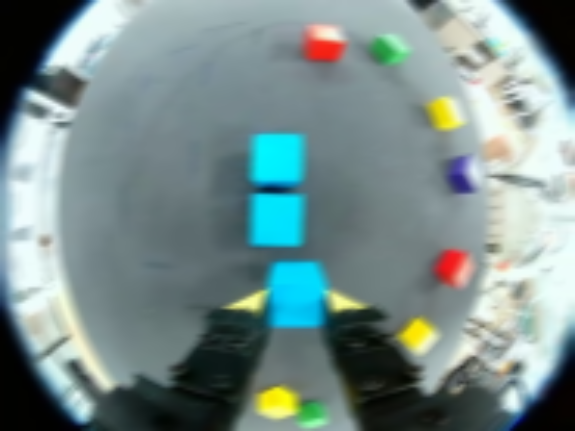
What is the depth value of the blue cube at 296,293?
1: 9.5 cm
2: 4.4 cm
1
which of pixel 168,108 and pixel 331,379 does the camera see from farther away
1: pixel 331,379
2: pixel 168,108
1
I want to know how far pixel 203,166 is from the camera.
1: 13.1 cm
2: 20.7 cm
1
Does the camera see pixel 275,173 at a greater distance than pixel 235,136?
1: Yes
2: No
2
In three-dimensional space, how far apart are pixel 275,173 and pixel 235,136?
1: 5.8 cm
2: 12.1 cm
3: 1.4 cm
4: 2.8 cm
1
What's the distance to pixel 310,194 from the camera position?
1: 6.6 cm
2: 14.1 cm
2
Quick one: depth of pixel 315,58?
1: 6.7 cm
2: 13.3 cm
2
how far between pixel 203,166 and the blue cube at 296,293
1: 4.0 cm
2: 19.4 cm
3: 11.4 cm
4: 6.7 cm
3
